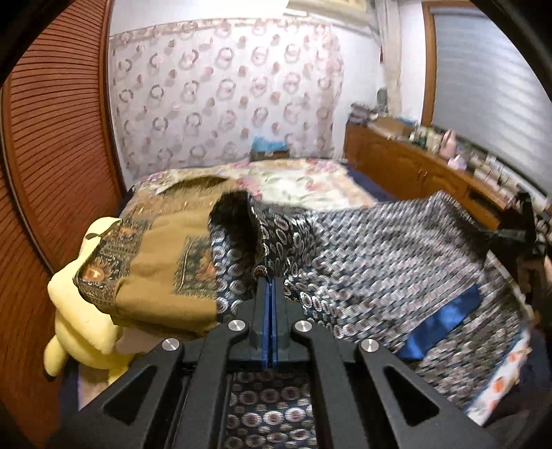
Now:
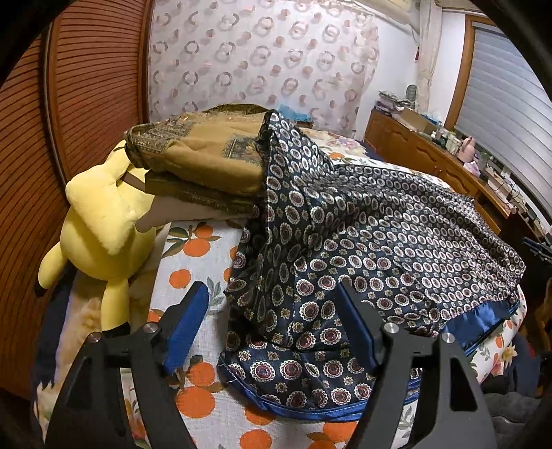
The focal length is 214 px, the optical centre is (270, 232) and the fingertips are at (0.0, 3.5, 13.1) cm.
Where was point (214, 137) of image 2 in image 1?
[166, 251]
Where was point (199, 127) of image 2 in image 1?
[150, 236]
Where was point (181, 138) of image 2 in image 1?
[131, 263]
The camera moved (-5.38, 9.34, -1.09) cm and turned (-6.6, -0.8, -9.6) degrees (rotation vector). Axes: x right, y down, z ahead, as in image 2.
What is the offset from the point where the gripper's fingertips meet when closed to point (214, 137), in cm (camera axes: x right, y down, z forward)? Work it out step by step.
Same point in image 1: (166, 251)
Lens distortion: too large to triangulate
Depth ≈ 23.7 cm
Right of the camera ≈ -6.8 cm
Down from the camera ≈ -11.7 cm
From the fingertips = (right, down, depth) - fingertips = (-6.8, -11.7, 23.7) - (0.0, 3.5, 13.1) = (-6.8, -15.2, 10.6) cm
Is that point where the fingertips would close? no
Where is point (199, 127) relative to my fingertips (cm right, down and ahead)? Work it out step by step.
Same point in image 1: (150, 236)
Lens distortion: too large to triangulate
Depth ≈ 25.1 cm
Right of the camera ≈ -9.5 cm
Down from the camera ≈ -14.1 cm
From the fingertips = (right, down, depth) - fingertips = (-9.5, -14.1, 25.1) - (0.0, 3.5, 13.1) = (-9.5, -17.6, 12.0) cm
Is that point where the fingertips would close? no
